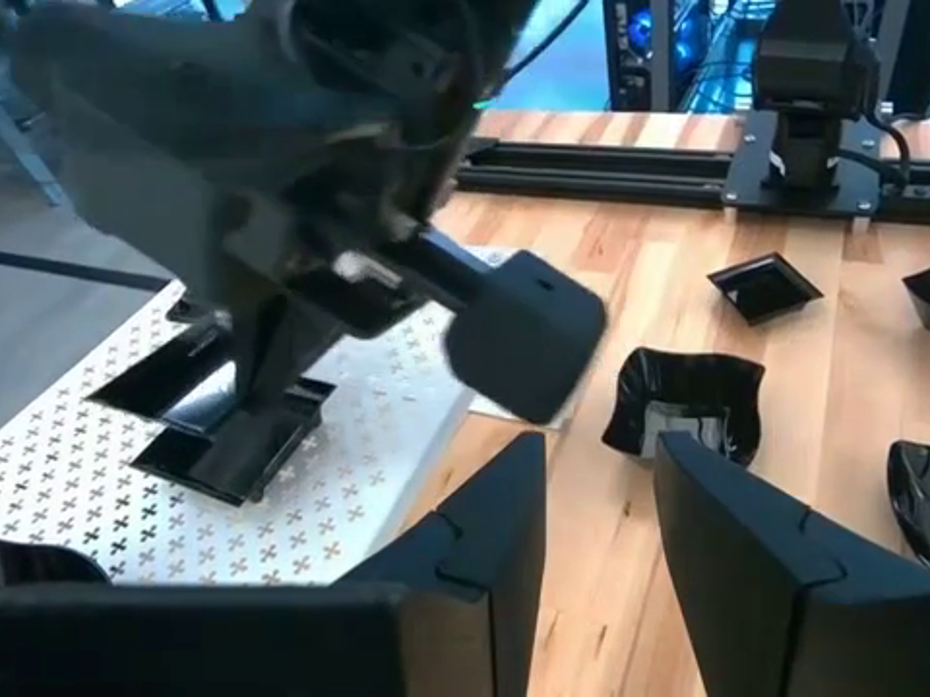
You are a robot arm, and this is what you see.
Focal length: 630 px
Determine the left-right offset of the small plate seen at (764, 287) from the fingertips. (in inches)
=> right: 6.1
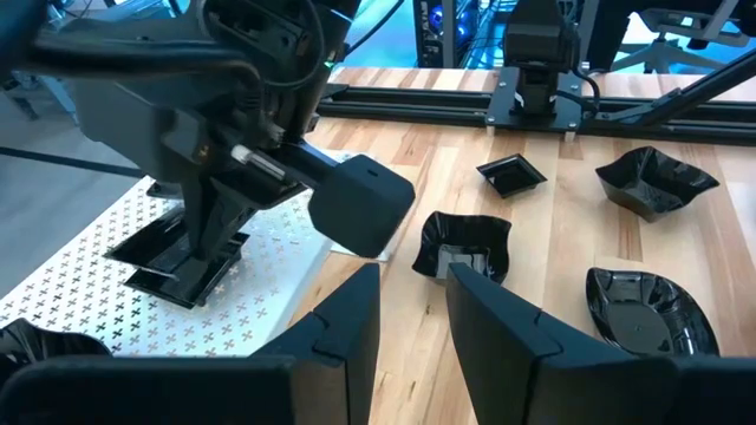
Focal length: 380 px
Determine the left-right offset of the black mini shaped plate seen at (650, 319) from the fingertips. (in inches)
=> right: 8.4
